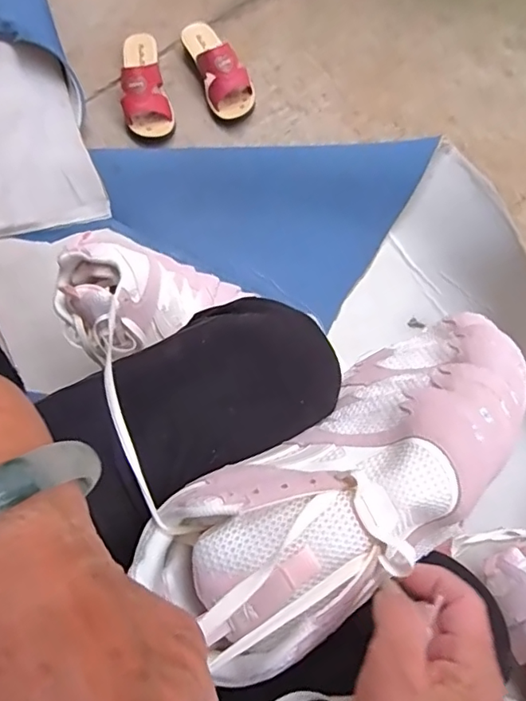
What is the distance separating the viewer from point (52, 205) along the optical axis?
35.46 inches

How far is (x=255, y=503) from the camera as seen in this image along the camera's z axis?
298mm

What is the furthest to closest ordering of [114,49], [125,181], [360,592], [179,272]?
[114,49] → [125,181] → [179,272] → [360,592]

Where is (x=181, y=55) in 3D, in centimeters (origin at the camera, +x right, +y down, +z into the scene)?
(-15.7, -56.9, 102.3)

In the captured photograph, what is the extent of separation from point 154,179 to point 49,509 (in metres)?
0.81

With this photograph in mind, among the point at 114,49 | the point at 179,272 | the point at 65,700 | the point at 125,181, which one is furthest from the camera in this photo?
the point at 114,49

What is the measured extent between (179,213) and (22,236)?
10.66 inches

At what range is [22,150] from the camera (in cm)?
93.1

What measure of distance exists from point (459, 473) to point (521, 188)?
2.617 ft

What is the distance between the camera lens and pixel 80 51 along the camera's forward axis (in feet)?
3.31

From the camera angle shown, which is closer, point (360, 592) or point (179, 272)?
point (360, 592)

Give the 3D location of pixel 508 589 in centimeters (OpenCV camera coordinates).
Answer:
(29.9, 29.2, 64.9)

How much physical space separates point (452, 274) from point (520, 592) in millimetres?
471

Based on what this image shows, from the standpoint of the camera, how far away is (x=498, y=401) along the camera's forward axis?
36.0 centimetres

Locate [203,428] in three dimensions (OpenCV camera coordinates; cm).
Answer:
(-3.7, 4.9, 33.5)

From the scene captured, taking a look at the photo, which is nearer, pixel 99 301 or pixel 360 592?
pixel 360 592

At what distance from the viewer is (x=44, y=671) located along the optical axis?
0.431 ft

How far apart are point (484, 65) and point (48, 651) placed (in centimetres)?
118.7

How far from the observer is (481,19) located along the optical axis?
104.2cm

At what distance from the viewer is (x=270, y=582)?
11.55 inches

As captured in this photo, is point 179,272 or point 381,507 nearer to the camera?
point 381,507

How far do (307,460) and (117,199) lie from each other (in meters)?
0.70

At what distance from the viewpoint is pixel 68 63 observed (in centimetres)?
96.7
